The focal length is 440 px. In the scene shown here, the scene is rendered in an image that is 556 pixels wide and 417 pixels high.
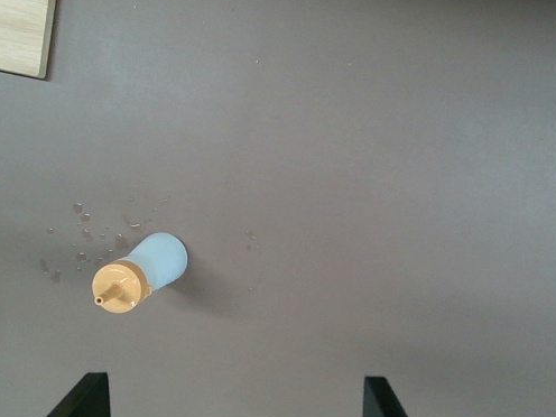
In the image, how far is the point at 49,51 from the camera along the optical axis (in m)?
0.581

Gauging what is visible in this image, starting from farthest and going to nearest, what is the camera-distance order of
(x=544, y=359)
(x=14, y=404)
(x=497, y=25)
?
1. (x=14, y=404)
2. (x=544, y=359)
3. (x=497, y=25)

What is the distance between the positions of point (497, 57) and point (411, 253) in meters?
0.269

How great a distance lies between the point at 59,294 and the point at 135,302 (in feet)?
0.803

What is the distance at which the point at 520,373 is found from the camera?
0.591 m

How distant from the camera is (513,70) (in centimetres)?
55.5

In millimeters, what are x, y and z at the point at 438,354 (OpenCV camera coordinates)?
(222, 203, 595)

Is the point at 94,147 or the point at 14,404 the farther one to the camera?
the point at 14,404

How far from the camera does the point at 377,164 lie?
1.885 feet

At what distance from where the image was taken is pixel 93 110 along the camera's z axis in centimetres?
58.6

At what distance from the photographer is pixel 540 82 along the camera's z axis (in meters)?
0.555

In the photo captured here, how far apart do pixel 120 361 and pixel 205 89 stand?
407 mm

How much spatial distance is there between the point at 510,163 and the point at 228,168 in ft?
1.206

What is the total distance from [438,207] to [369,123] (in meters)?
0.144

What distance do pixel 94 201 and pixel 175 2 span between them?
0.286m

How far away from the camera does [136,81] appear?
22.83 inches

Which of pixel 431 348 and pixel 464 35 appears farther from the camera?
pixel 431 348

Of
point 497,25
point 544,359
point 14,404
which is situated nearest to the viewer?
point 497,25

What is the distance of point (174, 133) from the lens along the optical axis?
584mm

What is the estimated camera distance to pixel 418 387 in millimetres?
600

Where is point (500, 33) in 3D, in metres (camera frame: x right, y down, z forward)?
(0.277, -0.218, 0.552)

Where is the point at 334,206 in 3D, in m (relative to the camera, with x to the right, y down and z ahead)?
(0.075, -0.002, 0.583)

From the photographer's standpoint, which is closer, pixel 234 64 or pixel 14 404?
pixel 234 64
